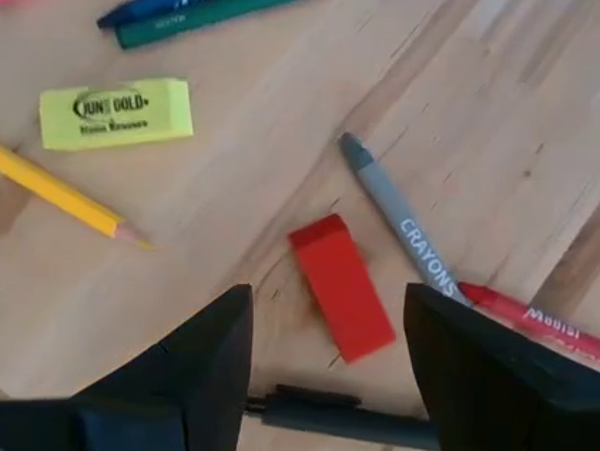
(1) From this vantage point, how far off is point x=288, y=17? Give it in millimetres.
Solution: It's 176mm away.
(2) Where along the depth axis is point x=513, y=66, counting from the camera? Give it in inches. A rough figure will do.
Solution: I'd say 7in.
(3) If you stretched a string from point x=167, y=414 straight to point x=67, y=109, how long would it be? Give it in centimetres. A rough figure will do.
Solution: It comes to 14cm.
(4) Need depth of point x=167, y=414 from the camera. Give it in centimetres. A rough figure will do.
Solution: The camera is 5cm from point x=167, y=414.
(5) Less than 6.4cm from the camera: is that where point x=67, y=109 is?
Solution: no
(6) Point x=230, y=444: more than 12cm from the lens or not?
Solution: no
